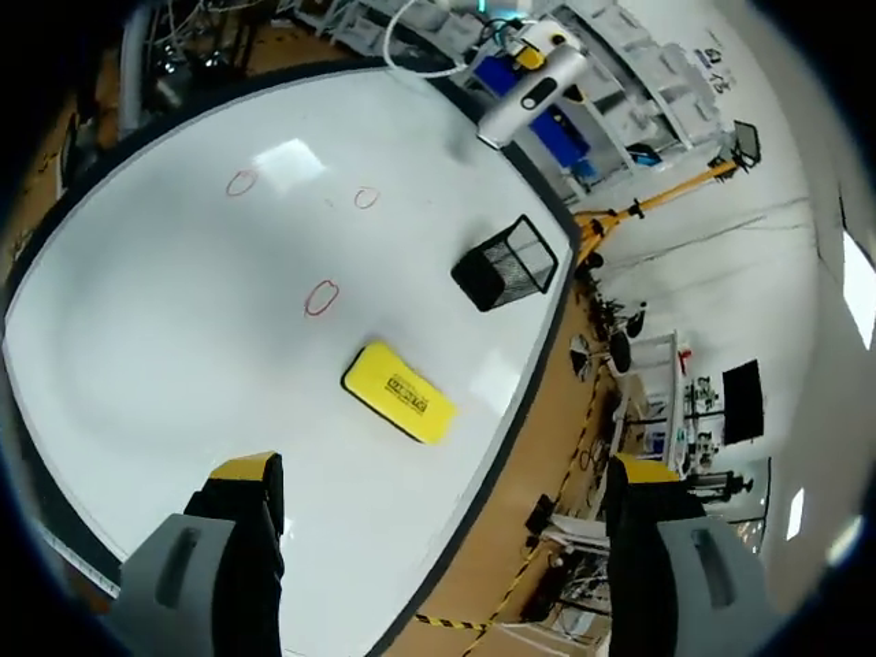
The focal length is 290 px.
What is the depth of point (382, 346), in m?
0.25
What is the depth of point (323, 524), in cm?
20.2
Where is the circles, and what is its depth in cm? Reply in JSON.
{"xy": [323, 300], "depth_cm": 25.6}
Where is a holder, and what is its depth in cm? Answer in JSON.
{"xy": [507, 262], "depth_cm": 29.8}
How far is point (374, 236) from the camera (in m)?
0.30
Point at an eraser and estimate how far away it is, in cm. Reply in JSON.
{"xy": [397, 394], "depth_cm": 25.1}
